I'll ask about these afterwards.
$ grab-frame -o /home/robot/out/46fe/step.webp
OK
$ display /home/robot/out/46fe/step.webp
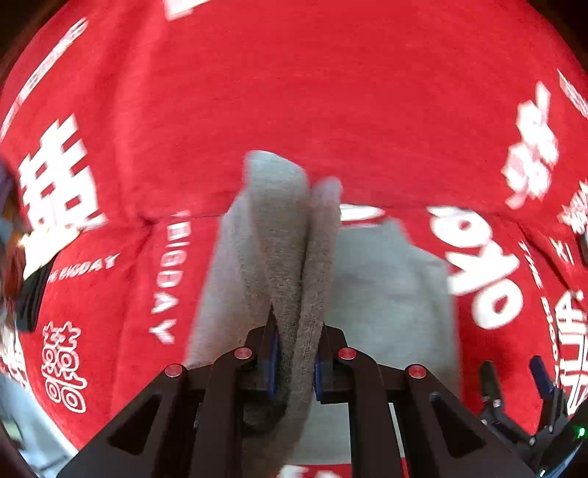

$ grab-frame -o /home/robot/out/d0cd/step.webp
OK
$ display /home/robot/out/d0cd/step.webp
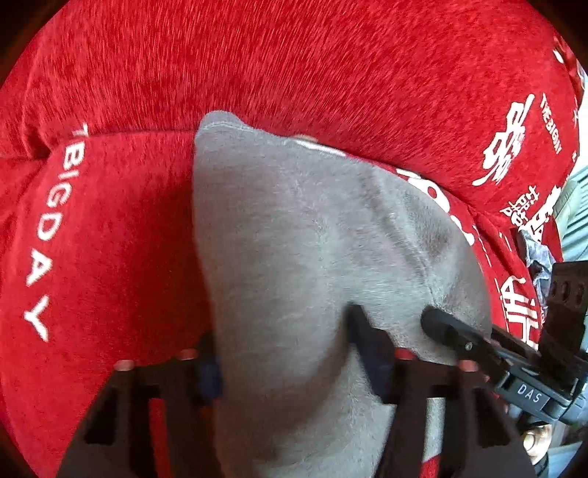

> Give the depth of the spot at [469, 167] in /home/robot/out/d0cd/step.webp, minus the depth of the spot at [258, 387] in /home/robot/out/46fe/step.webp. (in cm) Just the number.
18.8
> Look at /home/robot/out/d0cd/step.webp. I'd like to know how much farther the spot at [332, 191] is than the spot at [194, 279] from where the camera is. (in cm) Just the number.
2.2
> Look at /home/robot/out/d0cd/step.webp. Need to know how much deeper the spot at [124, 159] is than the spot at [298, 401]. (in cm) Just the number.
6.6
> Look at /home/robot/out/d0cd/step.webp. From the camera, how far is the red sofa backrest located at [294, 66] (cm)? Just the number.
13.1
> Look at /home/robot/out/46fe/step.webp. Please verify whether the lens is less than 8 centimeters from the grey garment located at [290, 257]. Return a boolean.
False
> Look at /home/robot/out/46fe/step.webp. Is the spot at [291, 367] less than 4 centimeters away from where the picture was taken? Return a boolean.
False
